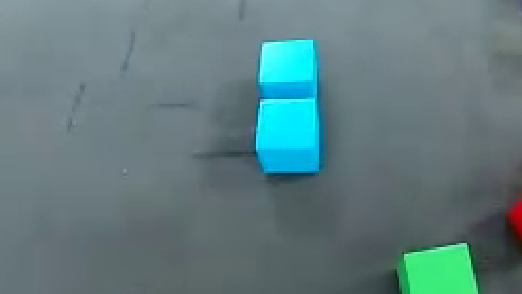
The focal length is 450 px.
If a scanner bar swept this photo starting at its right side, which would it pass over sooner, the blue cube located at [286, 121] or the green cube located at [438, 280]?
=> the green cube
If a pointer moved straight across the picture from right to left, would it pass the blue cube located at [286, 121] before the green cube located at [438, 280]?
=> no
